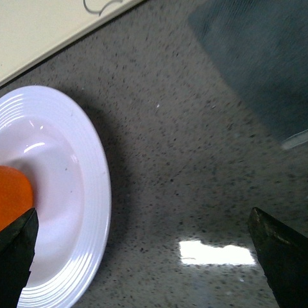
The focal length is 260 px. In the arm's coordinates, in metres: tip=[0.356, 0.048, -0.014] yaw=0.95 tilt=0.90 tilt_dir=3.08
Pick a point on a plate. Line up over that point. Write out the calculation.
Plate: at (98, 193)
Spot straight below the gripper: (205, 213)
Gap right in the image ≈ -0.071 m
Gap up in the image ≈ 0.014 m
Image right, in the arm's axes = (cos(yaw), sin(yaw)) = (cos(0.95), sin(0.95)) = (0.582, 0.813)
Image up, in the arm's axes = (-sin(yaw), cos(yaw)) = (-0.813, 0.582)
Move = gap right * image right + gap up * image up = -0.071 * (0.582, 0.813) + 0.014 * (-0.813, 0.582) = (-0.053, -0.050) m
New position = tip + move = (0.356, 0.048) + (-0.053, -0.050) = (0.303, -0.002) m
Distance to move = sqrt((-0.053)^2 + (-0.050)^2) = 0.073 m
Lined up before moving (within 0.02 m)? 0.073 >= 0.02, so no
